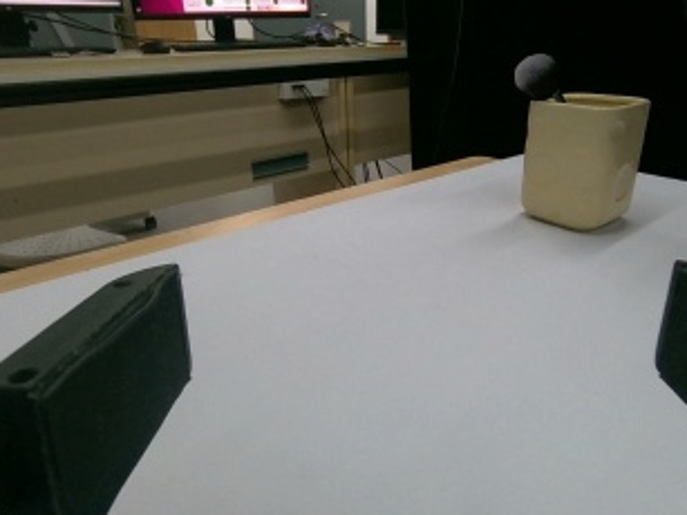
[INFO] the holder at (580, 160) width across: 10 cm
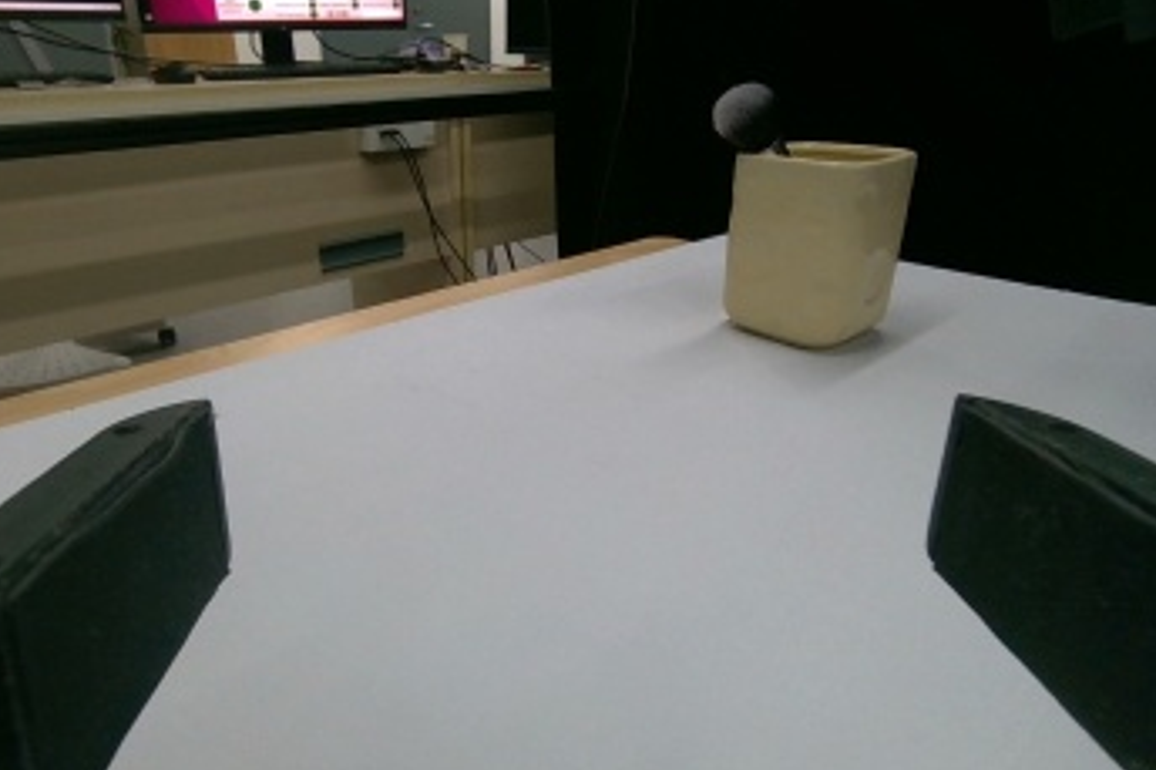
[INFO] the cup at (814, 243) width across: 9 cm
